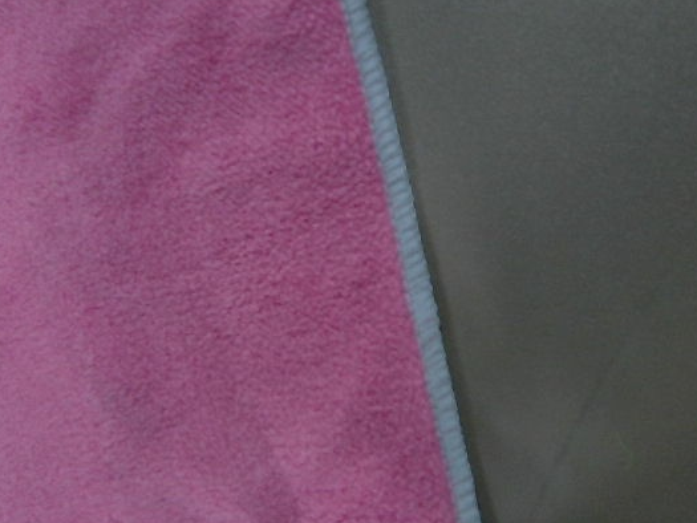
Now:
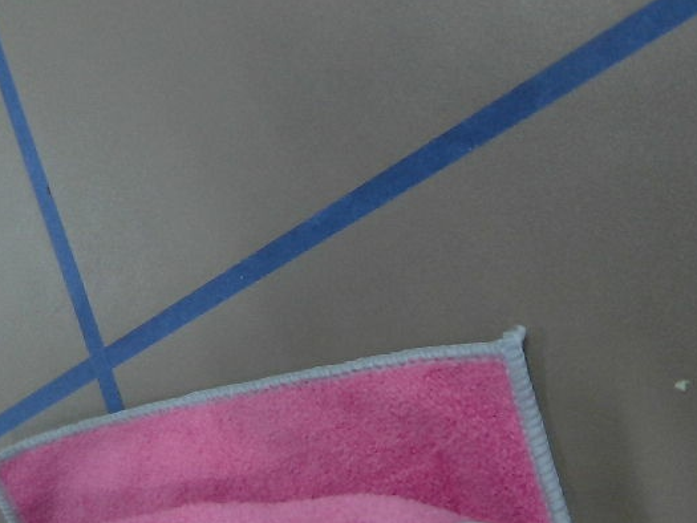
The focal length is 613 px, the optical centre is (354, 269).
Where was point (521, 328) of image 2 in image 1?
out of view
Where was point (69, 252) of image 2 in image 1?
out of view
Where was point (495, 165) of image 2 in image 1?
out of view
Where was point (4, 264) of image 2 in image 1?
out of view
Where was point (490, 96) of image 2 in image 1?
out of view
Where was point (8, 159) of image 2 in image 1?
out of view
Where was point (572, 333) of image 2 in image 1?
out of view
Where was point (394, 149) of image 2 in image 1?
out of view
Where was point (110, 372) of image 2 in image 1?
out of view
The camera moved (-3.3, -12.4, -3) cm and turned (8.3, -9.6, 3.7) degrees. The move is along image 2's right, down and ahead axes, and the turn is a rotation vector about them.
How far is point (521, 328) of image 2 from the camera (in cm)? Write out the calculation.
Match in image 1: out of view, so can't triangulate
Depth by eye ≈ 18.5 cm
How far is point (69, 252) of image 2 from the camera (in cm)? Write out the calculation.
Match in image 1: out of view, so can't triangulate
Depth by eye ≈ 28.0 cm
